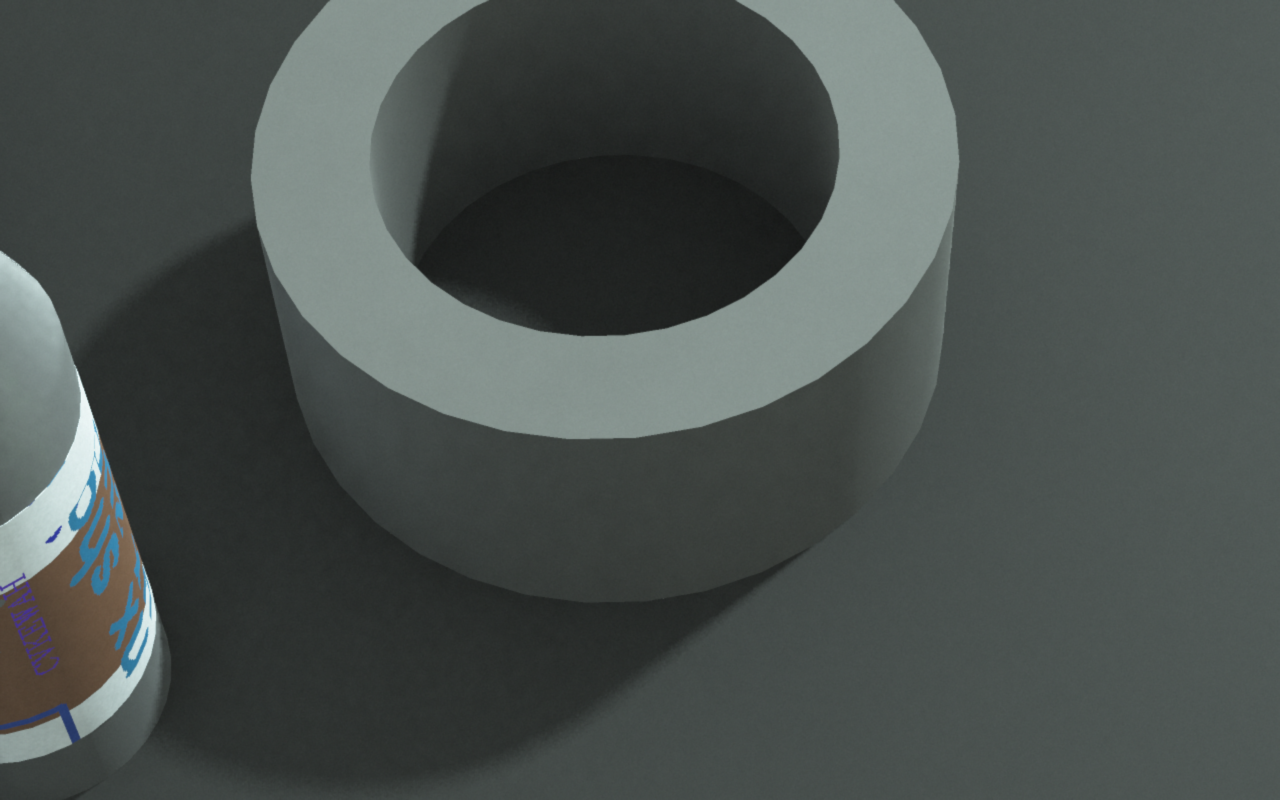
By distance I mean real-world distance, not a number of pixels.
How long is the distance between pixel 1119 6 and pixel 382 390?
180 mm

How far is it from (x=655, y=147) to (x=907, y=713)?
0.12 m

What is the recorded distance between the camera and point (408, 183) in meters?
0.49

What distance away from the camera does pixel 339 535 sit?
1.555ft

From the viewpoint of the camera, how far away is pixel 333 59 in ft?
1.54

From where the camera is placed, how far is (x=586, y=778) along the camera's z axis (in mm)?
447

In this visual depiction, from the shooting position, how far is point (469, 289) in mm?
502

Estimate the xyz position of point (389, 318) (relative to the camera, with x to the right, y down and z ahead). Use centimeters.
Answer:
(-3.9, -1.3, 43.9)

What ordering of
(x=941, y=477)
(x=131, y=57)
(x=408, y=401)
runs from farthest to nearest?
(x=131, y=57), (x=941, y=477), (x=408, y=401)

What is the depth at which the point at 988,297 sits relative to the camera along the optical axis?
0.50 m

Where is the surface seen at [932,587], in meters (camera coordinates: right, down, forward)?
(0.048, 0.031, 0.464)

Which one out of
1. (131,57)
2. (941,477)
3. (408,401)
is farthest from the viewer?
(131,57)

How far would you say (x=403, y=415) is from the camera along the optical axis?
43.6 centimetres

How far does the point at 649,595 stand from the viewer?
463 millimetres

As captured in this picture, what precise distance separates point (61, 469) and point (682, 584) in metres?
0.11

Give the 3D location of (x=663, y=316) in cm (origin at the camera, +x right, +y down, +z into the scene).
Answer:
(0.4, -1.5, 49.8)

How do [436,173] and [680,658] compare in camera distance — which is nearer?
[680,658]

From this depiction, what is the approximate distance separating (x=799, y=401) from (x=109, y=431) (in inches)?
5.04

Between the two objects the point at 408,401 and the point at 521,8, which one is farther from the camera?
the point at 521,8

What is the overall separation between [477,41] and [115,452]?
0.09 m

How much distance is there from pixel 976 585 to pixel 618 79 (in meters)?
0.11

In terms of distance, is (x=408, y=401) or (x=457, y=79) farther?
(x=457, y=79)

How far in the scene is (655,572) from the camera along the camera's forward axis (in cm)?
45.8
